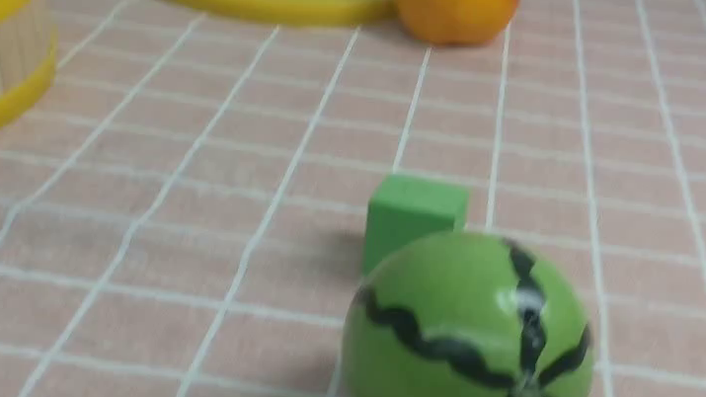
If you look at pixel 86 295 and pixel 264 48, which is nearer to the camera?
pixel 86 295

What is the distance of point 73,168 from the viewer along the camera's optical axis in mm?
416

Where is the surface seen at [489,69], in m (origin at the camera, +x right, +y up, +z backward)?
(0.083, 0.079, -0.541)

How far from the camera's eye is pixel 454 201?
0.35 meters

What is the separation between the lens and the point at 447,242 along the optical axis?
26.2 cm

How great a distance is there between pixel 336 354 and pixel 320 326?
0.02 m

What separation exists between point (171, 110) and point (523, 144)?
183 millimetres

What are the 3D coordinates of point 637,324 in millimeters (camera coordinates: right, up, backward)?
(112, -50, -346)

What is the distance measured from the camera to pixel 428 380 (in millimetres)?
238

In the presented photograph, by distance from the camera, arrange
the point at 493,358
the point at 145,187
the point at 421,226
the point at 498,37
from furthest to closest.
1. the point at 498,37
2. the point at 145,187
3. the point at 421,226
4. the point at 493,358

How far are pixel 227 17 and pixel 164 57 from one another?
71 millimetres

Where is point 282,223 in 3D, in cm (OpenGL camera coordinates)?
(-3.0, -1.1, -39.0)

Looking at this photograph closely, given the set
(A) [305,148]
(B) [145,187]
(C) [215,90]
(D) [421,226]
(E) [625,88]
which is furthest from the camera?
(E) [625,88]

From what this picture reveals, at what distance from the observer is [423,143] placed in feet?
1.50

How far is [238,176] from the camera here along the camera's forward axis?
41.9cm

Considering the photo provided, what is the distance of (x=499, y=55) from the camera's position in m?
0.56

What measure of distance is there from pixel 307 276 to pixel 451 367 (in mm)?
132

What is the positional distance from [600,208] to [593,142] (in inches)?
2.62

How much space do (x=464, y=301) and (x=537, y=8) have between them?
0.44 m

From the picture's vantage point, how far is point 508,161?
44.9 centimetres

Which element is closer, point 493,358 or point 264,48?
point 493,358

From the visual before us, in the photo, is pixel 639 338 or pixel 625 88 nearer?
pixel 639 338

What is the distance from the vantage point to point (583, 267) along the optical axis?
376mm
